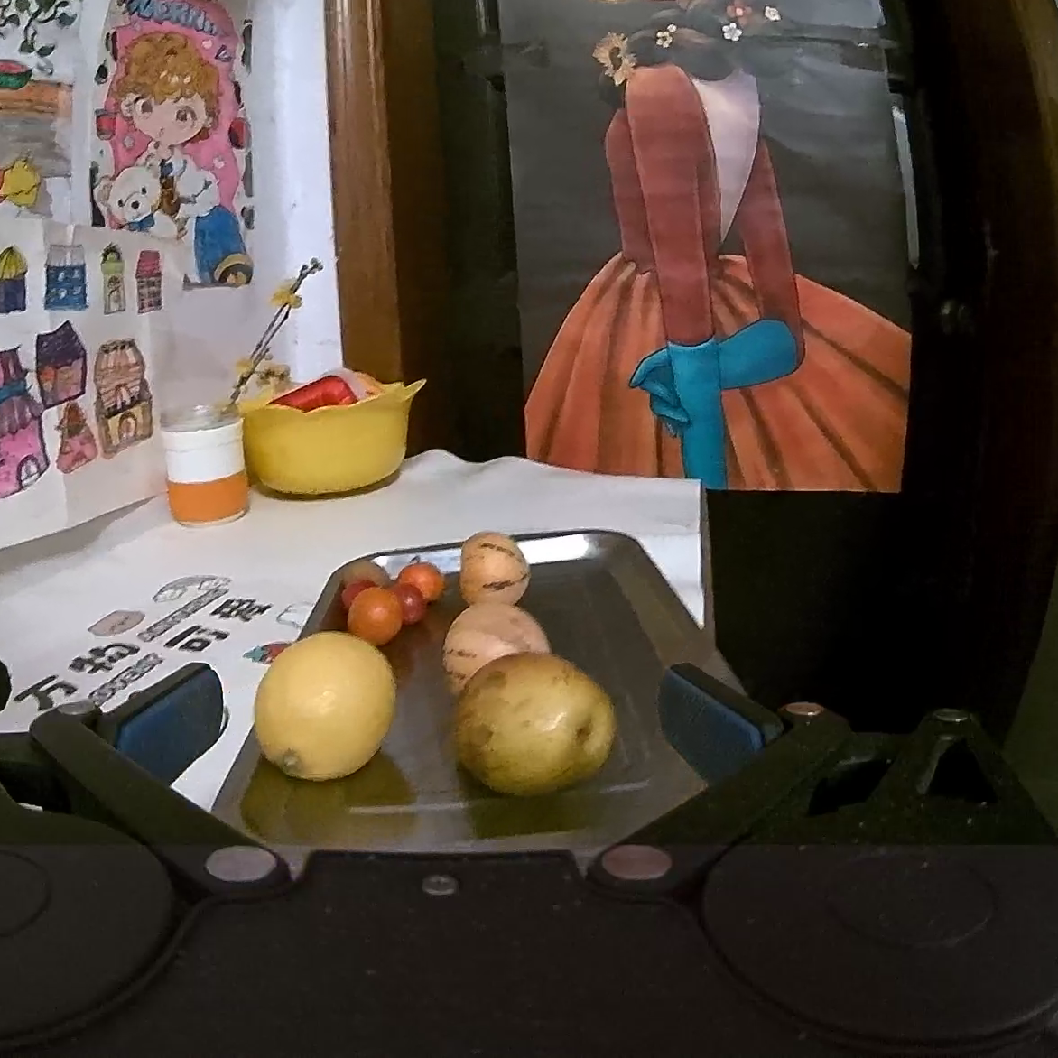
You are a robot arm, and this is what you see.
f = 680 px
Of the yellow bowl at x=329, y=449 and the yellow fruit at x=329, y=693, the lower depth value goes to the yellow fruit.
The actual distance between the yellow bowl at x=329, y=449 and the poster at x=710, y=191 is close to 647 millimetres.
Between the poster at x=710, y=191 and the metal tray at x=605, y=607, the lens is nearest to the metal tray.
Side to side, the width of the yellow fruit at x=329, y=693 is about 51 millimetres.
